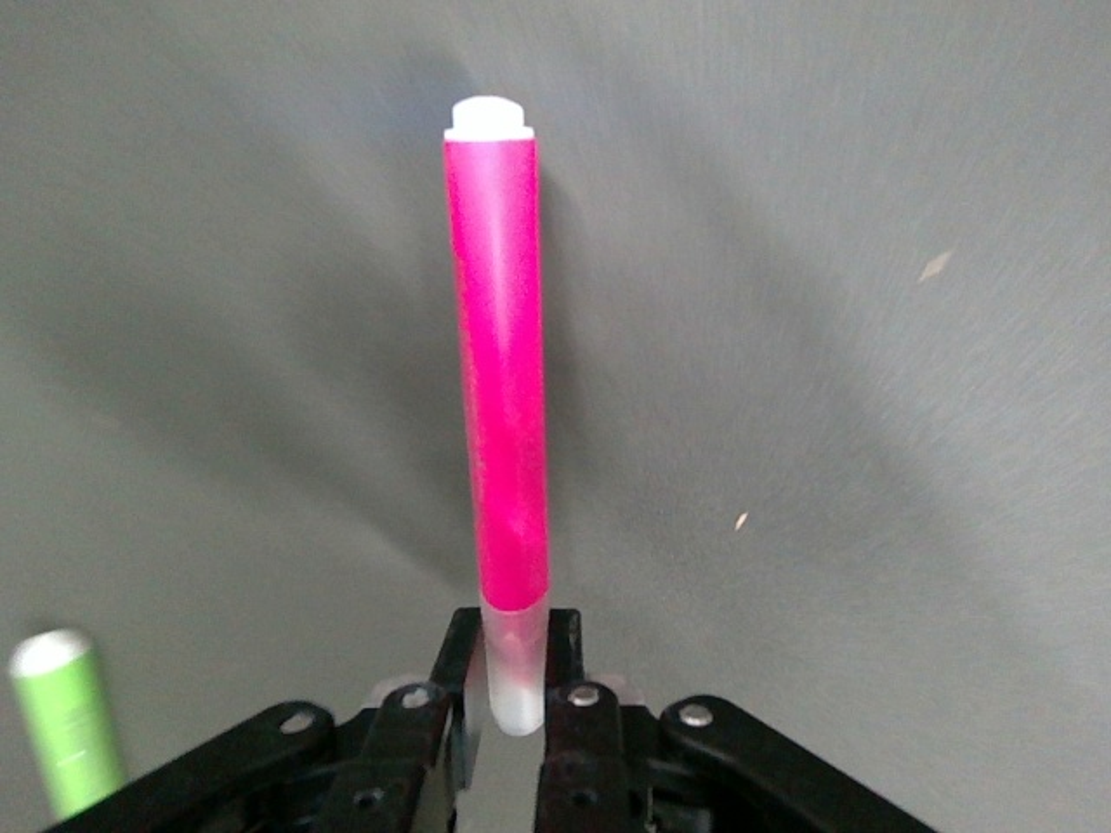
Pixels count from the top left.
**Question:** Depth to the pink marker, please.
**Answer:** About 0.116 m.

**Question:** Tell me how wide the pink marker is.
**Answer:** About 0.014 m.

